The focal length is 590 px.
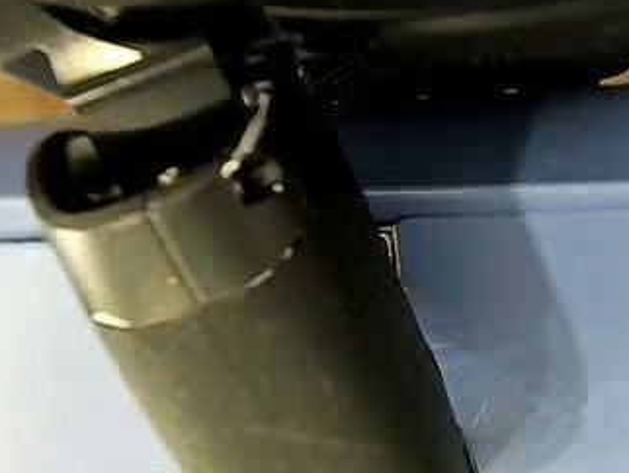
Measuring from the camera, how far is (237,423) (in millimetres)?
69

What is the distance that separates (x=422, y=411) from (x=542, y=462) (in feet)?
0.217

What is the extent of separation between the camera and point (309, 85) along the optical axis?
0.067 metres

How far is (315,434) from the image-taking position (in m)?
0.070

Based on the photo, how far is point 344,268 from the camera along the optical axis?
6.7 centimetres

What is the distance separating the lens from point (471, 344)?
110 millimetres

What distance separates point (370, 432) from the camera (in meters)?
0.071

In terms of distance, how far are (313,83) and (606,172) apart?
5.8cm

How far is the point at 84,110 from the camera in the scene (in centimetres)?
6.4

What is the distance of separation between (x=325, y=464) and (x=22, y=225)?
64 millimetres

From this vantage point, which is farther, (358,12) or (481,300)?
(481,300)

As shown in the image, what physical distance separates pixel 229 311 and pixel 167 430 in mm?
19

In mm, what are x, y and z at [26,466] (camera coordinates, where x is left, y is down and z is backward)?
(56, 45, -126)

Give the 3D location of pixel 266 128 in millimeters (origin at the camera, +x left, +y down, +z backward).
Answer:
(5, -11, -60)

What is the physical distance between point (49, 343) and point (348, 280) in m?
0.068

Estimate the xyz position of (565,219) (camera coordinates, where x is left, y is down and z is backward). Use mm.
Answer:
(-43, -3, -99)

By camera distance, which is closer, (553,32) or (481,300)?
(553,32)

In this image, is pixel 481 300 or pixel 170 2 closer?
pixel 170 2

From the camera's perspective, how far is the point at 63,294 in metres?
0.107

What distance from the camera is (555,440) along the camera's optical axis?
0.121m
